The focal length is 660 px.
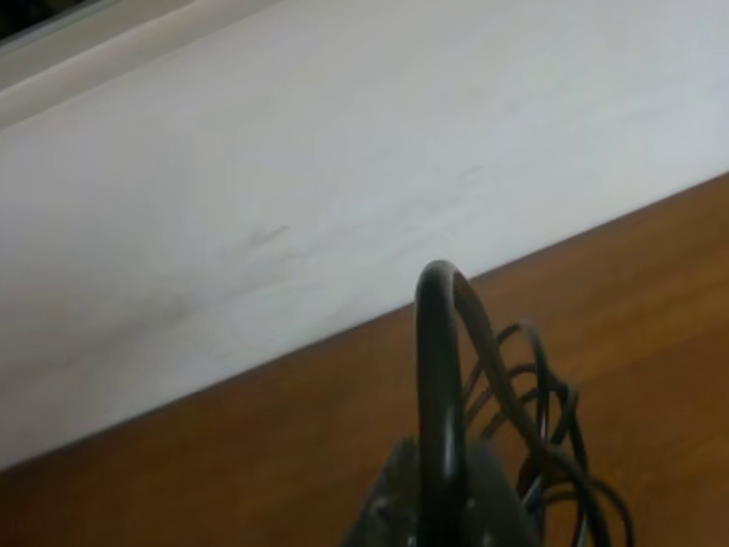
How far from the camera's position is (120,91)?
45.8cm

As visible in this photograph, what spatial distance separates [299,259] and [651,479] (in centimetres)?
35.8

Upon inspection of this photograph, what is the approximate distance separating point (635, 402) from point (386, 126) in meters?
0.317

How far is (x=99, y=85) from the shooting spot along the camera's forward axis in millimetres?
449

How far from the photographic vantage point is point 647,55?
1.635ft

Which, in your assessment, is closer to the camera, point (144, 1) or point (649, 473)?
point (144, 1)

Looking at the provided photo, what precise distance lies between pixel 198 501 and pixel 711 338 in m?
0.510

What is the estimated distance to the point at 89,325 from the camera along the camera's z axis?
2.106 ft

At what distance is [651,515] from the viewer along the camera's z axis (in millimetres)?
498

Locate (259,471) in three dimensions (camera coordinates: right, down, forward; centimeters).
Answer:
(-9.9, 19.2, 66.8)

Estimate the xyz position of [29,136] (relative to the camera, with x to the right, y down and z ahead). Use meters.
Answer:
(-0.225, -0.094, 0.474)

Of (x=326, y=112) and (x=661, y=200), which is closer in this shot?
(x=326, y=112)

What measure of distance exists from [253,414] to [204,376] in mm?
74

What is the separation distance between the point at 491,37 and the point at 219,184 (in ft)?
0.788

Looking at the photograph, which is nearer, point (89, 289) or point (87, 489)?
point (89, 289)

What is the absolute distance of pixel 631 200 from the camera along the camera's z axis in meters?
0.636

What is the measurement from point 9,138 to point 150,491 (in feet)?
1.283

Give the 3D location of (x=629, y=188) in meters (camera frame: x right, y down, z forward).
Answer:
(0.263, -0.084, 0.621)

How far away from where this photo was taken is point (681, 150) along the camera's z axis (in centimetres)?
58.9

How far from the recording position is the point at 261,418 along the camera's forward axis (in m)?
0.701

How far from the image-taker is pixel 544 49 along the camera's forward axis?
48.0 cm

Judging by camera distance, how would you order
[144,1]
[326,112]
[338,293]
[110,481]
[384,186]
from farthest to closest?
[110,481] → [338,293] → [384,186] → [326,112] → [144,1]

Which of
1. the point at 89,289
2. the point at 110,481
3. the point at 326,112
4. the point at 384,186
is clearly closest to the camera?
the point at 326,112
